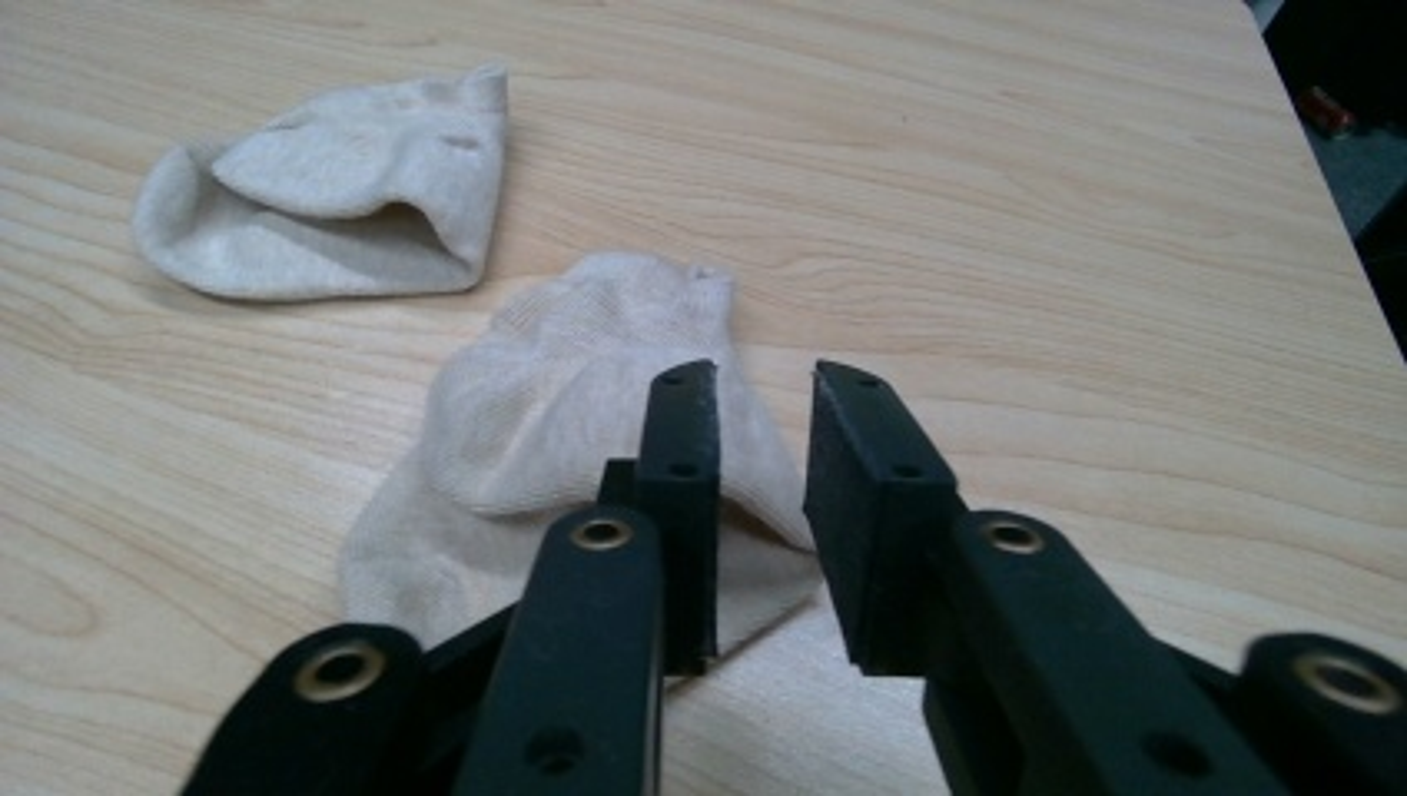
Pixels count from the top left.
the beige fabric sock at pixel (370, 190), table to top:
0.025m
